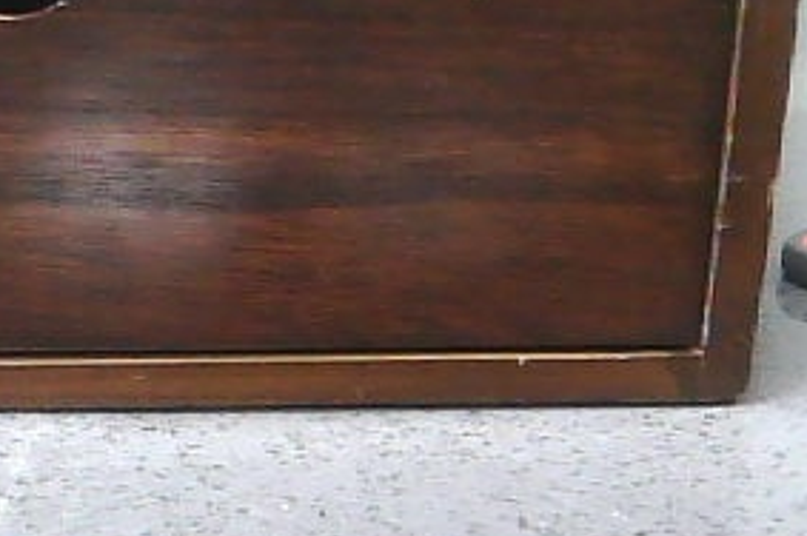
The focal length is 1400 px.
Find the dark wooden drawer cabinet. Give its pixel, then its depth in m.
(474, 89), 0.318 m
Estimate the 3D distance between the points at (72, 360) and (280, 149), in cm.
7.2
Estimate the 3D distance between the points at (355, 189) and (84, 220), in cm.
6.4
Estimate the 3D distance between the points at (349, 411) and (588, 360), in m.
0.06
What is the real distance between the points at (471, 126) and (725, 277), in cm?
7.1
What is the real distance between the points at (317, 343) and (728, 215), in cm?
10.1
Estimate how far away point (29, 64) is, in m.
0.32
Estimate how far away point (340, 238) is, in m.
0.33
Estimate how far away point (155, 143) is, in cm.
32.5
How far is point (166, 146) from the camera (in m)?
0.33
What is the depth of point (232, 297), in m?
0.34
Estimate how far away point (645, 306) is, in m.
0.34
